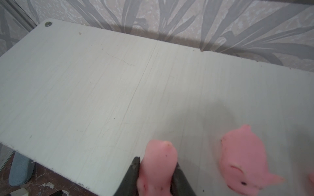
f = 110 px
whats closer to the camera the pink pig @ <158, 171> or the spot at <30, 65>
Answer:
Closer: the pink pig @ <158, 171>
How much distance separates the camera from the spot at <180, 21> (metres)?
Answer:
I'd say 0.314 metres.
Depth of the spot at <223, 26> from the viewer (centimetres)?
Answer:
Maybe 29.3 centimetres.
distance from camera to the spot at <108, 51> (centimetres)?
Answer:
Around 17.7 centimetres.
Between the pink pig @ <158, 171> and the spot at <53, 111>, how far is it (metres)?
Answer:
About 0.144 metres, straight-line.
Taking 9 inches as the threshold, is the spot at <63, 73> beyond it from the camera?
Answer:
Nope
